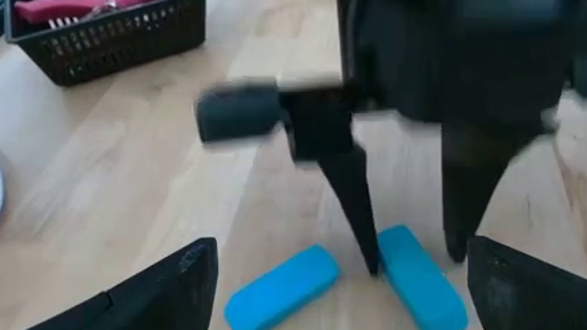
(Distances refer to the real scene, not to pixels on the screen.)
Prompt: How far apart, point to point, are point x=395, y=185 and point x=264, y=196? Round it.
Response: roughly 3 inches

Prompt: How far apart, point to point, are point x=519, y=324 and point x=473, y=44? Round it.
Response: roughly 3 inches

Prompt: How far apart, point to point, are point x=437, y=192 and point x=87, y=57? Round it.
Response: roughly 11 inches

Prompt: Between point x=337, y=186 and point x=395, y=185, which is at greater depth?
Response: Point x=395, y=185.

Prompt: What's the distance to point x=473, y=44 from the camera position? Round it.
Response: I'd say 5 inches.

